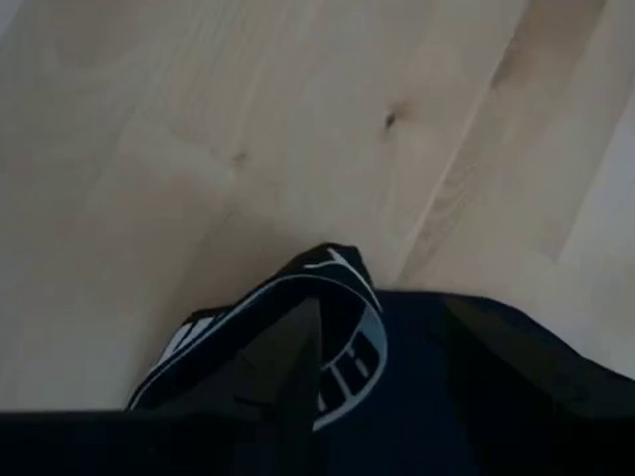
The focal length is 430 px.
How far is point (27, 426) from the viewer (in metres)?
0.04

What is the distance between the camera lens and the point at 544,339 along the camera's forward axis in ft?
0.72

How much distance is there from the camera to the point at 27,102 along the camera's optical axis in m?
0.14

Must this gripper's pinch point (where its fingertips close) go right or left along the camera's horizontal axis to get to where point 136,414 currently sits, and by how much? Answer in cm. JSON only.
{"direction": "left", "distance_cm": 3.2}

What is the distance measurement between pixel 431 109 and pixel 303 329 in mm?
140

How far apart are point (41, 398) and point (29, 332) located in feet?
0.08

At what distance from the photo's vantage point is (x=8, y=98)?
14.4 cm

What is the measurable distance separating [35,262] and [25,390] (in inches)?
1.80

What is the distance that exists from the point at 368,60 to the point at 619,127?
0.503 ft

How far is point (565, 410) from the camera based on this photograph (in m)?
0.06

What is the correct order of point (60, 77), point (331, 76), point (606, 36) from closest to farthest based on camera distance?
point (60, 77) < point (331, 76) < point (606, 36)

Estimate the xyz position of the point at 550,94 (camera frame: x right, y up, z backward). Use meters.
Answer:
(0.118, 0.072, -0.208)

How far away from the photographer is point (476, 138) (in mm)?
198

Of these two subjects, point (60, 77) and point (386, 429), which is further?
point (386, 429)

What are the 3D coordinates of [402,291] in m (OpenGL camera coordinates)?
(0.040, -0.025, -0.196)

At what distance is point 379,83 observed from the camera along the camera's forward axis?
18.1 cm

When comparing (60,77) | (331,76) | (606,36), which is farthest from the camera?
(606,36)

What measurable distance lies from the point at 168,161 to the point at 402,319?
11.6 centimetres

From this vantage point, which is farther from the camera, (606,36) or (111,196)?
(606,36)

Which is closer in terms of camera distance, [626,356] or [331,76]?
[331,76]

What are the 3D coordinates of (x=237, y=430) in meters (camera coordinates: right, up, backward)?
(-0.008, -0.020, -0.044)

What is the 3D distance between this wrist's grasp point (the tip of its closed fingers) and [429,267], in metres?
0.10

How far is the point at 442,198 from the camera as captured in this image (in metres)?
0.20

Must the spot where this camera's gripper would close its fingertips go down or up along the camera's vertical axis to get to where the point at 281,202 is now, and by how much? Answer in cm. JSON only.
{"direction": "up", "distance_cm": 3.4}

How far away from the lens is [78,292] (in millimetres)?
156

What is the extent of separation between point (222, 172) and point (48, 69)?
6.4 centimetres

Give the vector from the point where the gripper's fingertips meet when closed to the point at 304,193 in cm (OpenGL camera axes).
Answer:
(-2.2, 3.8, -6.8)
